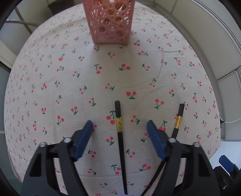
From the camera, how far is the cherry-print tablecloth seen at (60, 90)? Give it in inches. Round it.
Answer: 5 inches.
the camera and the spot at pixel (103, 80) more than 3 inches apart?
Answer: Yep.
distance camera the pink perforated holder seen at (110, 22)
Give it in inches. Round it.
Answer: 4 inches.
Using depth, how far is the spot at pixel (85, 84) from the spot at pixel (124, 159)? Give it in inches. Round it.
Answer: 5 inches.
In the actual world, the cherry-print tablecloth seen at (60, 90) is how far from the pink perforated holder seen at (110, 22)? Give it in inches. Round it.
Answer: 5 inches.
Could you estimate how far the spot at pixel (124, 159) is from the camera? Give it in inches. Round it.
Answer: 4 inches.
